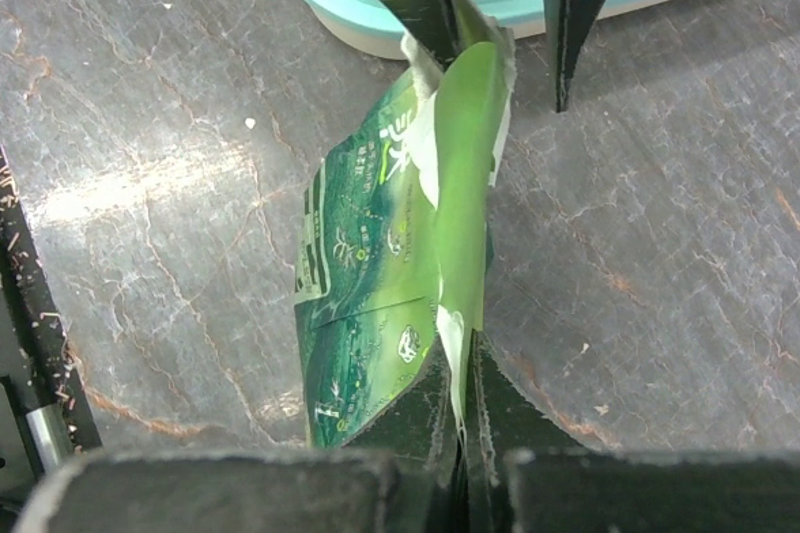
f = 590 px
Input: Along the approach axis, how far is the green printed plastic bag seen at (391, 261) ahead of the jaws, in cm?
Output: approximately 8.5 cm
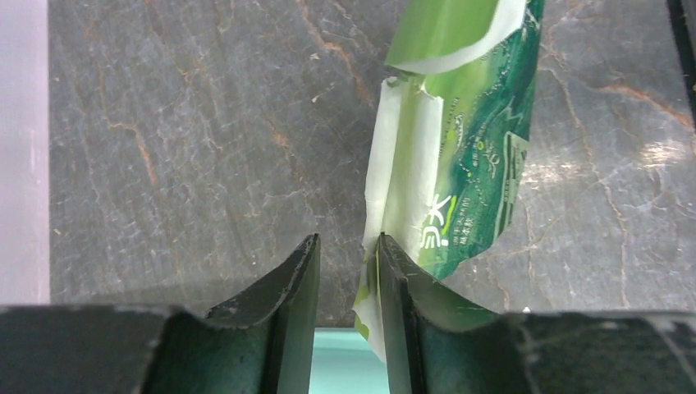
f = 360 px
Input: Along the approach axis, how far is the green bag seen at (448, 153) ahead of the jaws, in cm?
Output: approximately 5.7 cm
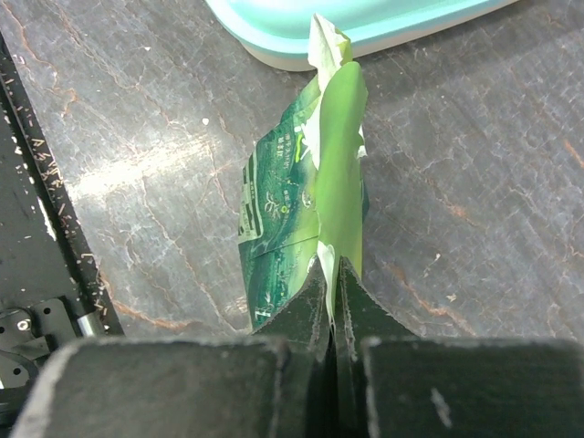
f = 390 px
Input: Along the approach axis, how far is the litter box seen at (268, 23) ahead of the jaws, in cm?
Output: approximately 25.0 cm
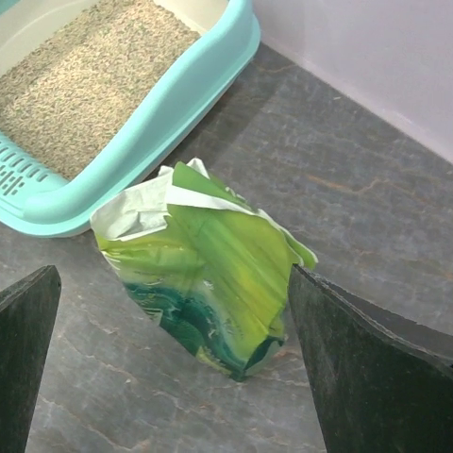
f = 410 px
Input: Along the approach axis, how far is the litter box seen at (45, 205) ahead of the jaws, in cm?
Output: approximately 22.6 cm
